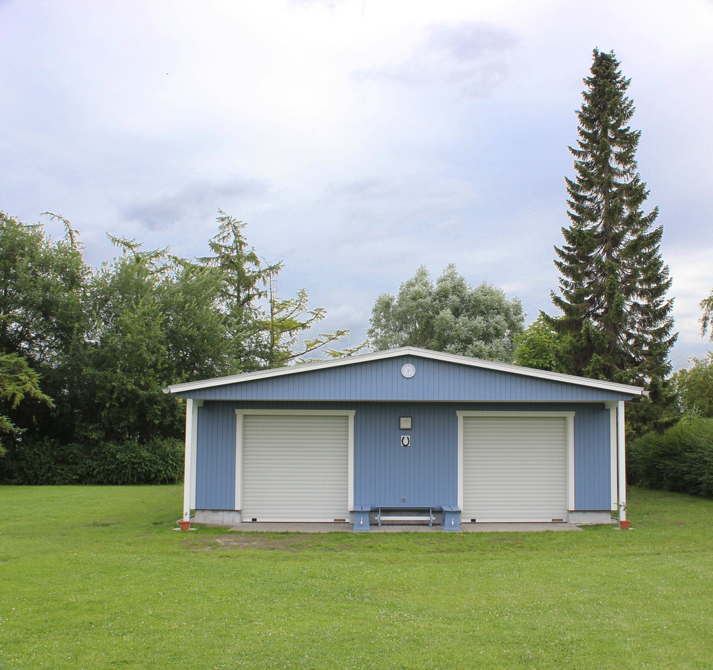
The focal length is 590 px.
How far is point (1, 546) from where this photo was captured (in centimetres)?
903

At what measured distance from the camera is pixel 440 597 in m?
6.26

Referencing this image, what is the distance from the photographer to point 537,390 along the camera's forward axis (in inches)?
435

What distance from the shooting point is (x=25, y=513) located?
42.2 ft

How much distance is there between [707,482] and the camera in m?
15.6

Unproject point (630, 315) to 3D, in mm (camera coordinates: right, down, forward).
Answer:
(8954, -640, 19266)

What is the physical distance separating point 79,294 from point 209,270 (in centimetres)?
585

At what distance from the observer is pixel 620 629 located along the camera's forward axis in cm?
523

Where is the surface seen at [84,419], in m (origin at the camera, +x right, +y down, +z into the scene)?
(-10.47, 3.25, 22.70)

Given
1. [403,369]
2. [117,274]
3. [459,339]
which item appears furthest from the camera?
[459,339]

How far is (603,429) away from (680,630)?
22.2 feet

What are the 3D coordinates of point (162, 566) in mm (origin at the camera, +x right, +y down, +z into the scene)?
(-2522, 3003, 7648)

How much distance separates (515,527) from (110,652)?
8.22 metres

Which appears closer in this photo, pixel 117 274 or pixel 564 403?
pixel 564 403

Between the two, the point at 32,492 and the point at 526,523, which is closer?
the point at 526,523

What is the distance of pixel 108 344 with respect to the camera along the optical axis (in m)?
21.9

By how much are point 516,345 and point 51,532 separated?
30.1 m

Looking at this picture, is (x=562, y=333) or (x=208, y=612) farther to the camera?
(x=562, y=333)

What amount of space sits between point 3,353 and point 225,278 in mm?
12311

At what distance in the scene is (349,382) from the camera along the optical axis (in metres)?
11.1

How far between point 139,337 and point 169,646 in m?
17.8

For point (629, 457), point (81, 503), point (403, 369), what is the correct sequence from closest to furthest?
1. point (403, 369)
2. point (81, 503)
3. point (629, 457)

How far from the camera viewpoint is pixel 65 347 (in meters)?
22.5
